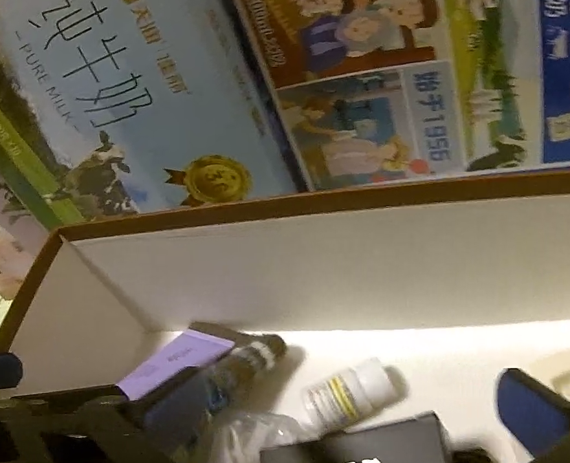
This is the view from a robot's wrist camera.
Find any box and give the pixel.
=> (x=353, y=202)
please estimate depth for the bottle located at (x=353, y=389)
Don't use digits.
=> Twenty-four centimetres.
